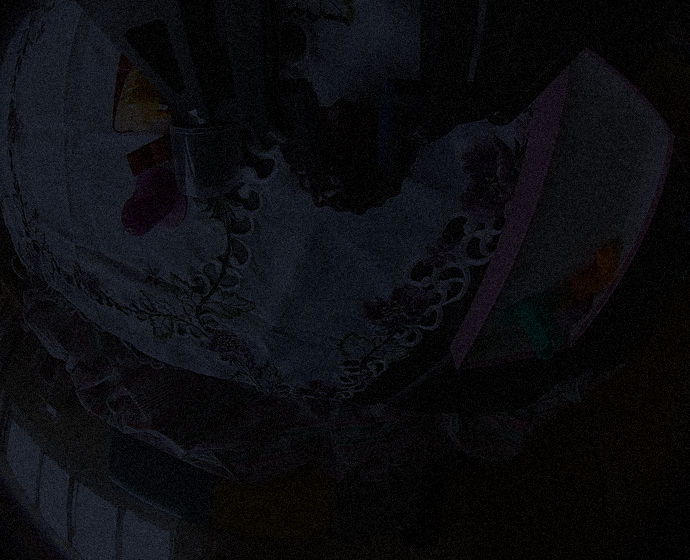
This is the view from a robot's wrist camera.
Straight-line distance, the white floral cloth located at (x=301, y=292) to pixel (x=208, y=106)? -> The segment joining the white floral cloth located at (x=301, y=292) and pixel (x=208, y=106) has a length of 7.0 in.
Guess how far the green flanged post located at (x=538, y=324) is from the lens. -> The photo places the green flanged post located at (x=538, y=324) at a depth of 8.0 in.
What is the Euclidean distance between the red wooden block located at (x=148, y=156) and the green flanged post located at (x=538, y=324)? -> The distance from the red wooden block located at (x=148, y=156) to the green flanged post located at (x=538, y=324) is 13.2 in.
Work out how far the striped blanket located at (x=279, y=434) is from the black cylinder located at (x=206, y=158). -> As the crow flies, the striped blanket located at (x=279, y=434) to the black cylinder located at (x=206, y=158) is 22.8 in.
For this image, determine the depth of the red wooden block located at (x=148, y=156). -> The distance between the camera and the red wooden block located at (x=148, y=156) comes out to 4.5 in.
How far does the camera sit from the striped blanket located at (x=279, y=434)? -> In this image, the depth of the striped blanket located at (x=279, y=434) is roughly 19.0 in.
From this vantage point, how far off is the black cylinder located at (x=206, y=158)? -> From the lens, the black cylinder located at (x=206, y=158) is about 4.7 in away.
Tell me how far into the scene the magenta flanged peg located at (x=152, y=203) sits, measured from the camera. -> The range from the camera to the magenta flanged peg located at (x=152, y=203) is 5.9 in.
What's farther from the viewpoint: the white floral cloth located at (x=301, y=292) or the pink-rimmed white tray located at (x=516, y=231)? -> Seen from the camera, of the white floral cloth located at (x=301, y=292) and the pink-rimmed white tray located at (x=516, y=231) the further one is the white floral cloth.
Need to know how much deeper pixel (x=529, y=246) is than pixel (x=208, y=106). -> The depth of pixel (x=529, y=246) minus the depth of pixel (x=208, y=106) comes out to 4.8 in.
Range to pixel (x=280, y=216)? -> The depth of pixel (x=280, y=216) is 7.2 in.
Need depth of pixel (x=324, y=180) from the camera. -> Measured from the camera, pixel (x=324, y=180) is 4.2 in away.
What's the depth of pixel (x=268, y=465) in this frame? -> The camera depth at pixel (x=268, y=465) is 18.7 in.
